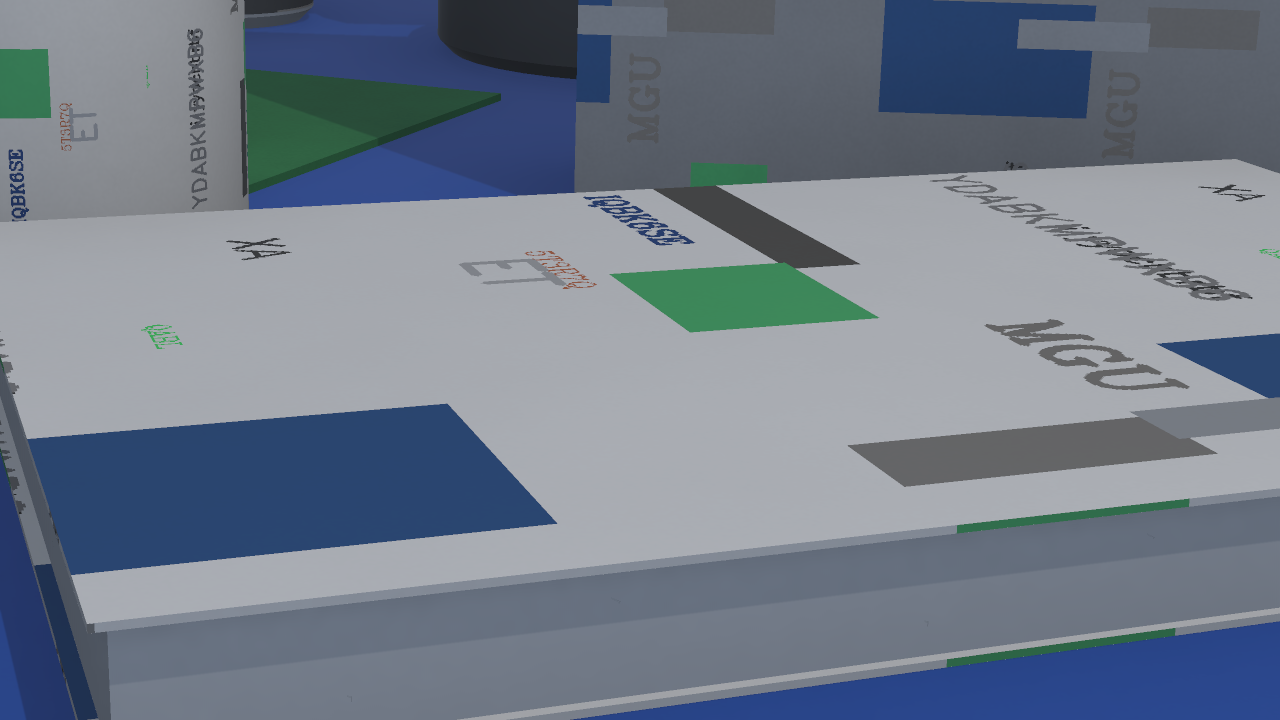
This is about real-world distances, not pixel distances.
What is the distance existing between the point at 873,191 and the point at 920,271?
0.059m

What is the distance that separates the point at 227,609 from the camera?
21.1cm

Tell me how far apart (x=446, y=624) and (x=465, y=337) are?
0.284ft

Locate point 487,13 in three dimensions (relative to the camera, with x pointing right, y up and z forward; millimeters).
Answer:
(-43, 98, 621)

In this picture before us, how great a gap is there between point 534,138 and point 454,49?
12.1cm

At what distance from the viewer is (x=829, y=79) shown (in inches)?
17.41

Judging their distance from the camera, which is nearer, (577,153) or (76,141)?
(76,141)

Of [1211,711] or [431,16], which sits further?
[431,16]

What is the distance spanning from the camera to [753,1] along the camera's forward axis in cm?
43.8

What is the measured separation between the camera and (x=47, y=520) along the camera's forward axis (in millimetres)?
262

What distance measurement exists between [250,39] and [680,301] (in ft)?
1.234

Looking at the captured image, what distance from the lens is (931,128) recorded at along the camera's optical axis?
445 millimetres

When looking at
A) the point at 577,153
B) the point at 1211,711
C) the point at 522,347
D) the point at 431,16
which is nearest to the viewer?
the point at 1211,711

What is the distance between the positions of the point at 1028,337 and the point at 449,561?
117 mm

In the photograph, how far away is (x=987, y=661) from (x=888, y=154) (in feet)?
0.708

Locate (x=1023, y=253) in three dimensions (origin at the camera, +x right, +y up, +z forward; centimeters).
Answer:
(6.3, 1.8, 35.9)

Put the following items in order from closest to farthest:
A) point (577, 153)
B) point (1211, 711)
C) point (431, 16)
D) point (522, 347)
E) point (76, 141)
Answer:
point (1211, 711) → point (522, 347) → point (76, 141) → point (577, 153) → point (431, 16)

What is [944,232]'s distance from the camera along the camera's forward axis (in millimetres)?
372

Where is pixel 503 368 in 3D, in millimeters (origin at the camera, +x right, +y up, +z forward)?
(-18, -1, 289)

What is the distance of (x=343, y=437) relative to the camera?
260mm

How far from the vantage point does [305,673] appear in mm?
217

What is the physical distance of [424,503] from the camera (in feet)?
0.786
